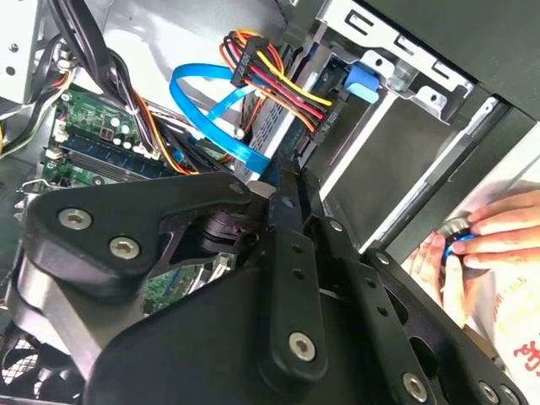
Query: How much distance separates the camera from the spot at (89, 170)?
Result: approximately 0.315 m
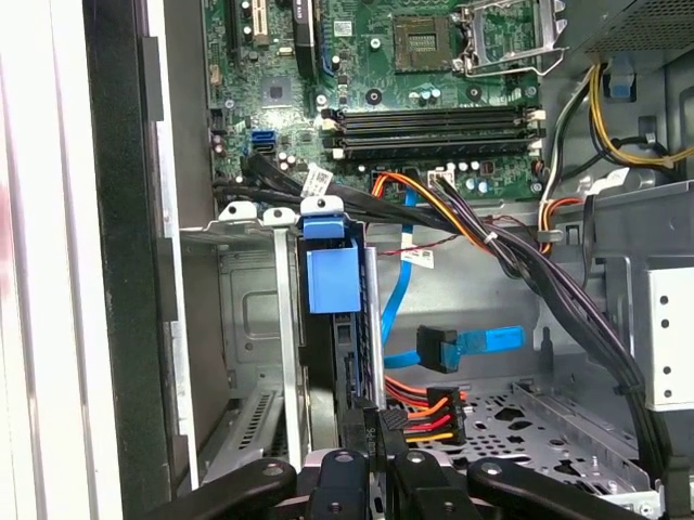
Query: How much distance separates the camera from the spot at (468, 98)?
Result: approximately 0.318 m
